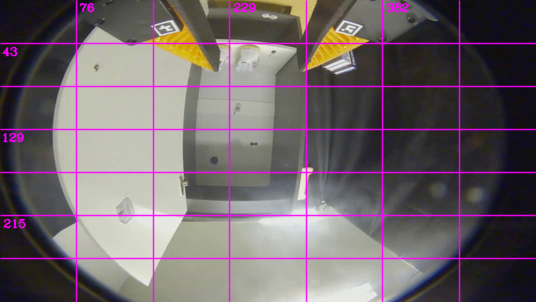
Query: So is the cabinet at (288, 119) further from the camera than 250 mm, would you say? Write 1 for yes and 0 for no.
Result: 1
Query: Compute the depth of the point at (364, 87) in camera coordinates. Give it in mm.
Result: 763
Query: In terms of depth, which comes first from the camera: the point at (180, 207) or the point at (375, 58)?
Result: point at (180, 207)
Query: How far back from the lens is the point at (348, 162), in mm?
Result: 966
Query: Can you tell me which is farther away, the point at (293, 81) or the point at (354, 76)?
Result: point at (354, 76)
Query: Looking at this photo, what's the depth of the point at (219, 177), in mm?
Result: 743
